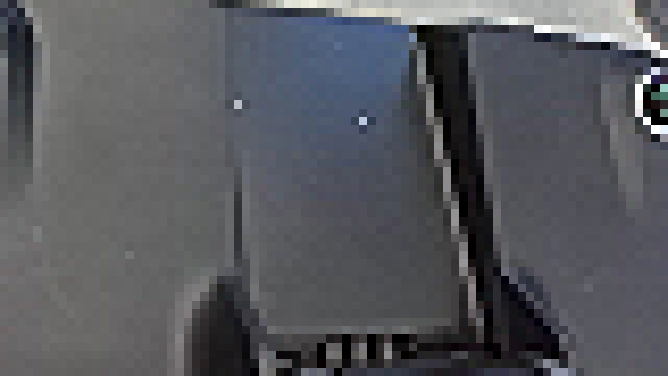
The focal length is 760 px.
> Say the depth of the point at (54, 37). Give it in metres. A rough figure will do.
Around 0.43 metres.
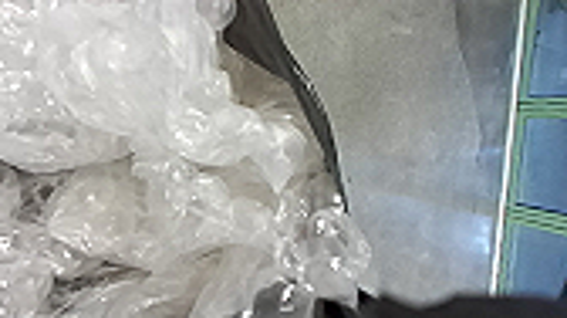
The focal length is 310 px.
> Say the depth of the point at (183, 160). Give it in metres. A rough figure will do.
Around 0.13 metres.
